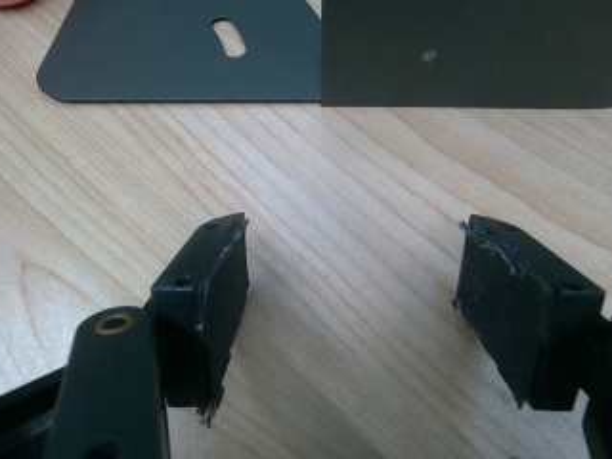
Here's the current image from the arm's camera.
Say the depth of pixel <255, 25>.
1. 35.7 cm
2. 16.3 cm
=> 2
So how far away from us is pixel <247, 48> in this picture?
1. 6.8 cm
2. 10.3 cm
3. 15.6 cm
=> 3
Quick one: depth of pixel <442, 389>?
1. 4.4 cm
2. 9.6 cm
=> 2
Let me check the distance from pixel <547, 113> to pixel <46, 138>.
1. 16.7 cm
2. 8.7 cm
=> 1
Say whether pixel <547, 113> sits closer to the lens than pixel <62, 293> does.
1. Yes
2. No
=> 2
